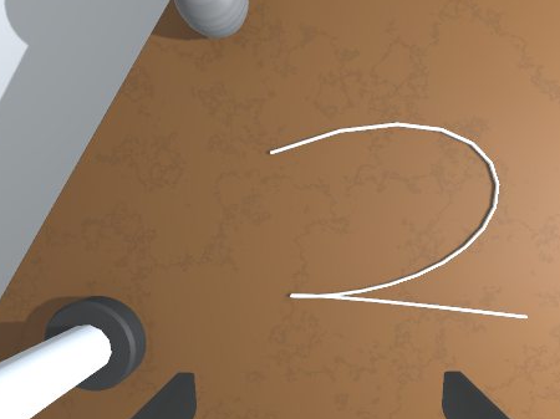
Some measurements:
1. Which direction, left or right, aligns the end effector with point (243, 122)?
left
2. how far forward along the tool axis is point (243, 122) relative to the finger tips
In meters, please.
0.222
